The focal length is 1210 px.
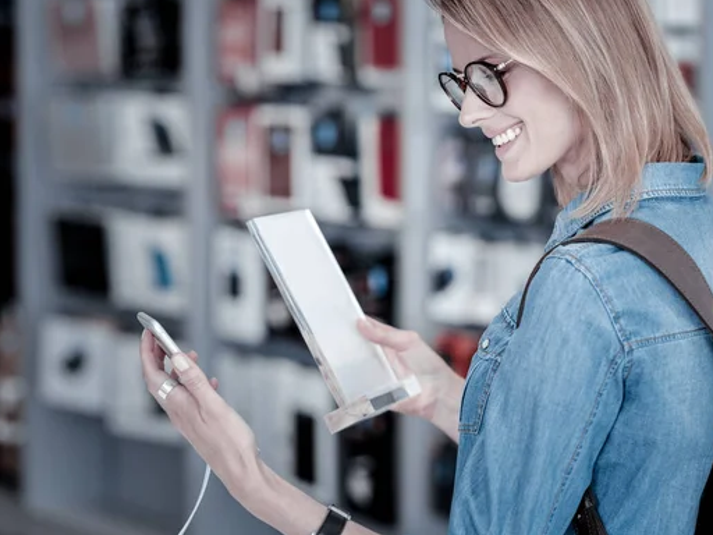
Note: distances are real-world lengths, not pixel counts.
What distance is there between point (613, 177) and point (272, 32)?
115 inches

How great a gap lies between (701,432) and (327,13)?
9.53 feet

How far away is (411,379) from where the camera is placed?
5.67ft

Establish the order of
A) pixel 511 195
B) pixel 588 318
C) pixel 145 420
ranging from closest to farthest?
pixel 588 318, pixel 511 195, pixel 145 420

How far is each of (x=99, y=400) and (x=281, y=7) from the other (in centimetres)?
175

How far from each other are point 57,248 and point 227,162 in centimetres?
107

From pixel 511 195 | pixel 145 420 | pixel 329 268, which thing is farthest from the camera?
pixel 145 420

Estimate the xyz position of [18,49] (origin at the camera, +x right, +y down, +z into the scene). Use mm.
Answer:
(-1363, -880, 4907)

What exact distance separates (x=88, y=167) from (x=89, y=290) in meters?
0.49

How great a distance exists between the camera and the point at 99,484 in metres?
5.26

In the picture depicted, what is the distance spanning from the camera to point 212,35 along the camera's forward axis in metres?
4.30

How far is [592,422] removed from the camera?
1.28 m

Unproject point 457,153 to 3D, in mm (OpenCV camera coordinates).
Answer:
(318, -358, 3829)

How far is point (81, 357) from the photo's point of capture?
4.82m

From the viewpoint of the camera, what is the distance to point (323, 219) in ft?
13.7

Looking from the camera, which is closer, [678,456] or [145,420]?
[678,456]

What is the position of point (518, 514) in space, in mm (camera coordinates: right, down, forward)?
(174, 264, 1298)

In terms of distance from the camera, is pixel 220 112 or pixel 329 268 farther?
pixel 220 112

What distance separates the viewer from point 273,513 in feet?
4.91

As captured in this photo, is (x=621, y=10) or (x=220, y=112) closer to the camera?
(x=621, y=10)

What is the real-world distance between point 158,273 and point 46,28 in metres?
1.13

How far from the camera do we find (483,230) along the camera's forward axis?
406cm

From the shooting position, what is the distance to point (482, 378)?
56.0 inches
